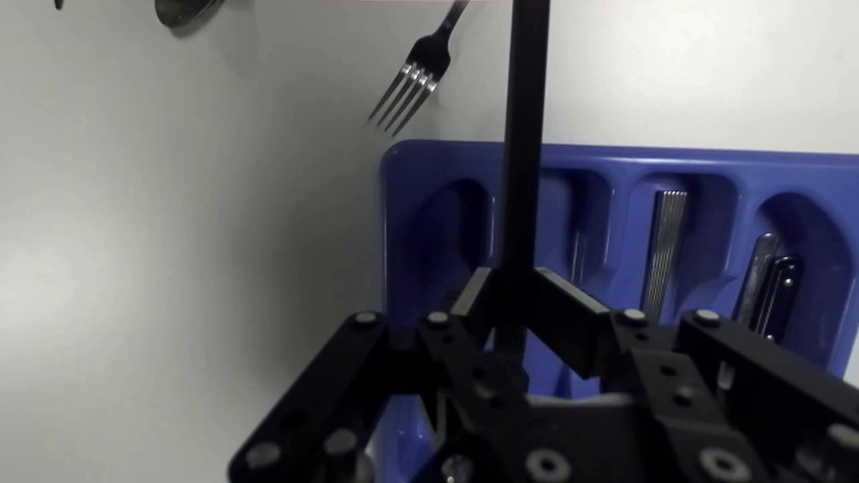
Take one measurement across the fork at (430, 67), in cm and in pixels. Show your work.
Real size ≈ 2.6 cm
Edges: (408, 54), (442, 75)
Size in pixels = √((442 - 408)² + (75 - 54)²) = 40 px
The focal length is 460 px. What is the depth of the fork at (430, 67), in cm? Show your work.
Depth = focal length × real size / size in pixels = 460 × 2.6 / 40 = 29.9 cm
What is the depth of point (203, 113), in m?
0.33
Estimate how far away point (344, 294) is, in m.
0.35
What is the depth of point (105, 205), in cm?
36.5
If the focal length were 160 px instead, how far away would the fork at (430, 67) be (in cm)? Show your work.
Depth = focal length × real size / size in pixels = 160 × 2.6 / 40 = 10.4 cm
